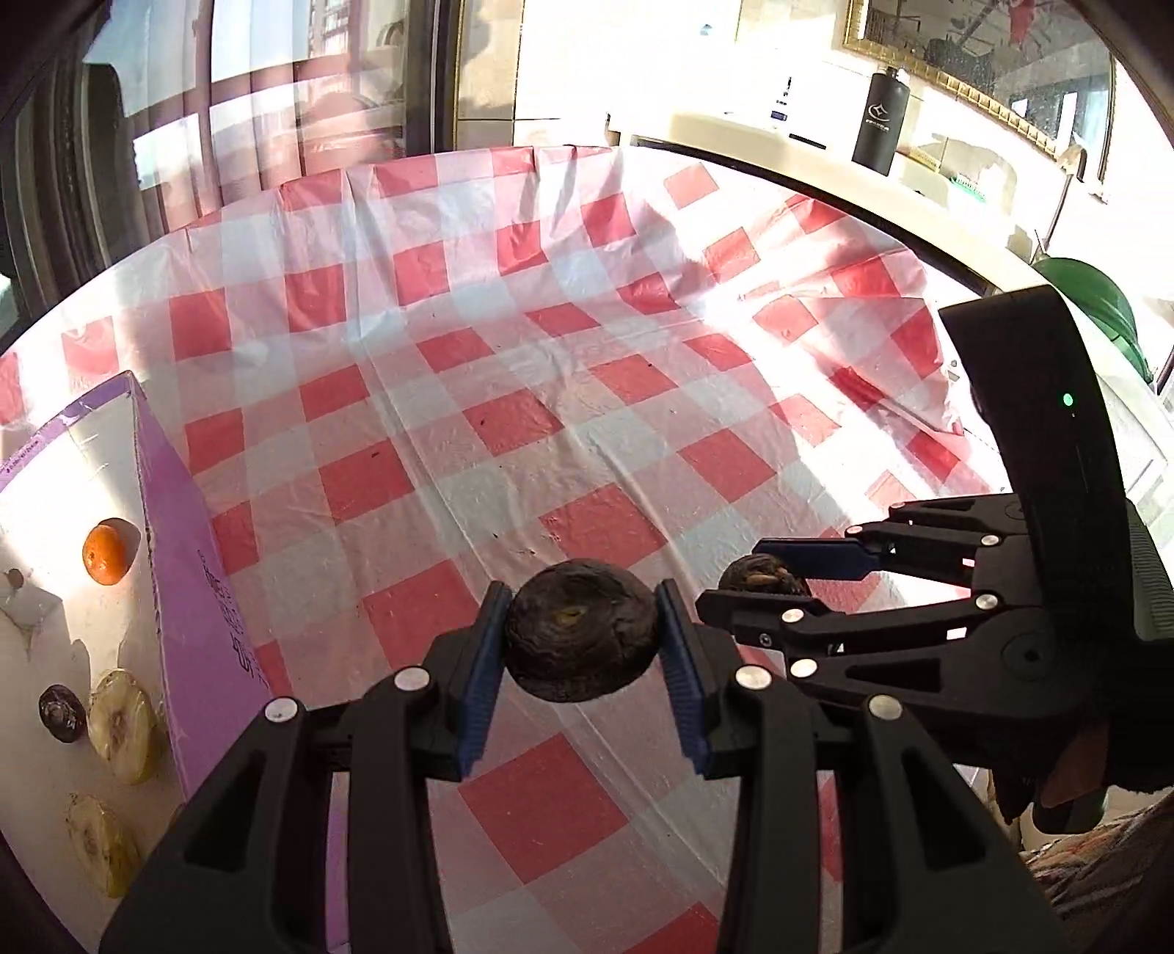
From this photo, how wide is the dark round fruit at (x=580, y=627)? About 3.5 cm.
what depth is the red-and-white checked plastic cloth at Close to 34.4 cm.
